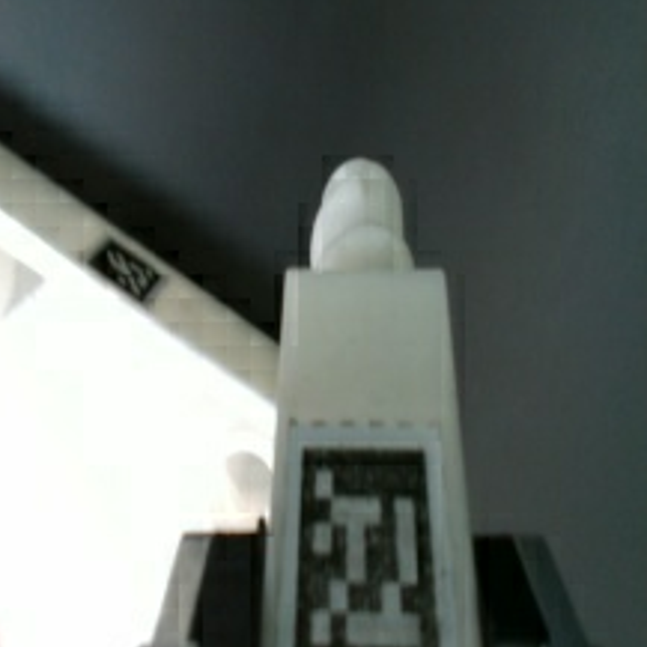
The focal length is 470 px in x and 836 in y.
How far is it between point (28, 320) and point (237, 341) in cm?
8.3

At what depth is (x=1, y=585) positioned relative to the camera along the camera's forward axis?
20.7 centimetres

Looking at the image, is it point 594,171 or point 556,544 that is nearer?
point 594,171

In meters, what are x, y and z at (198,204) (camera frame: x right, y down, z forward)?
(-0.047, -0.025, 0.178)

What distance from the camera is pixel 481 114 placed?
171 millimetres

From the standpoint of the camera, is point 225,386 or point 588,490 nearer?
point 225,386

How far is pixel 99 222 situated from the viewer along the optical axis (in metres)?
0.18

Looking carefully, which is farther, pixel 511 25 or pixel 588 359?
pixel 588 359

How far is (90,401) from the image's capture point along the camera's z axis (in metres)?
0.19

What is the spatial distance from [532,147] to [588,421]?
0.07 meters

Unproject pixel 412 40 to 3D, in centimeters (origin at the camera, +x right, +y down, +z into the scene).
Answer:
(3.2, -5.7, 16.7)

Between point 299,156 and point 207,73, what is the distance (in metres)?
0.04

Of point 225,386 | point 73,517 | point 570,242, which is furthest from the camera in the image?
point 73,517

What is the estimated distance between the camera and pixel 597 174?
17.5cm

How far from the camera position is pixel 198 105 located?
172mm

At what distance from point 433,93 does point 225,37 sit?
0.08m

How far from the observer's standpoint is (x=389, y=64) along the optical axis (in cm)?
16.8

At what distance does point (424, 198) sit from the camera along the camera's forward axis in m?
0.18

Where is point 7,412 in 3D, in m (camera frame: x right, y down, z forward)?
(-0.127, 0.020, 0.191)

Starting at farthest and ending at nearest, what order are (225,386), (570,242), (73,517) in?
(73,517) > (570,242) > (225,386)

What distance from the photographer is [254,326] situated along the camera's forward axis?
0.612ft

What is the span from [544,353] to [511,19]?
0.242ft

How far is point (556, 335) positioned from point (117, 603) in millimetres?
195
